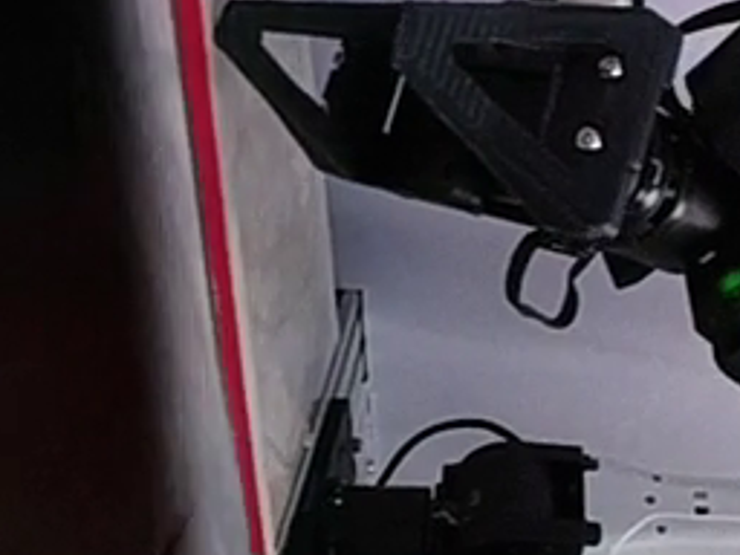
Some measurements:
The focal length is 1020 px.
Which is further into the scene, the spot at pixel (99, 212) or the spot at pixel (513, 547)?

The spot at pixel (513, 547)

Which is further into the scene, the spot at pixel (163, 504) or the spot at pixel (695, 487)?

The spot at pixel (695, 487)

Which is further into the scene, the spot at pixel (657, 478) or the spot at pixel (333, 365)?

The spot at pixel (333, 365)

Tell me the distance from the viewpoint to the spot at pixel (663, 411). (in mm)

769 mm

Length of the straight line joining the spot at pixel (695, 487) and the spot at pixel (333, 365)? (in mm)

237 mm

